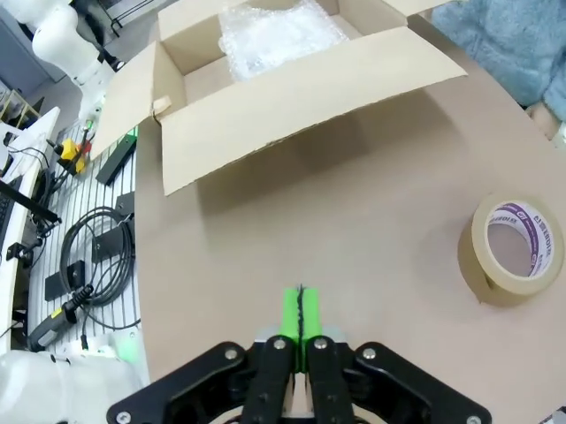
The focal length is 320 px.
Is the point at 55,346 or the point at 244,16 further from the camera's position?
the point at 55,346

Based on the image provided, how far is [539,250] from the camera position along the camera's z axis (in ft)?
0.83

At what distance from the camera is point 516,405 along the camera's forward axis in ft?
0.69

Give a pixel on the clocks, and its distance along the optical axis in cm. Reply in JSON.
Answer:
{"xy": [278, 34], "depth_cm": 43.7}

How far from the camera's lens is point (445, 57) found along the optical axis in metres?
0.29

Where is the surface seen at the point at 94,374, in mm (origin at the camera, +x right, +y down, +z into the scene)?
(-289, 237, 378)

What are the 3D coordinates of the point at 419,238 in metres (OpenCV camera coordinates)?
(0.146, 0.021, 0.318)

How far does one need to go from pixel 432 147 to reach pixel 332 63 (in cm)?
16.1

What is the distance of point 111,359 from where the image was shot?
0.45 m

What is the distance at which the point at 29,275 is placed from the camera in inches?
26.36

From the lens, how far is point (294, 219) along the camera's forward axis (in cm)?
36.8

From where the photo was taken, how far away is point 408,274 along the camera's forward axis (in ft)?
1.00

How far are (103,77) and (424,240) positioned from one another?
88.2 cm

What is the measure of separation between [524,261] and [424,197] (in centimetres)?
14.0

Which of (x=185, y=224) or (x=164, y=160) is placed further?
(x=185, y=224)

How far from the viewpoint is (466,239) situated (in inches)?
10.71

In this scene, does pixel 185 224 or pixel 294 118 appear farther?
pixel 185 224

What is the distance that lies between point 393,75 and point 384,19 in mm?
186
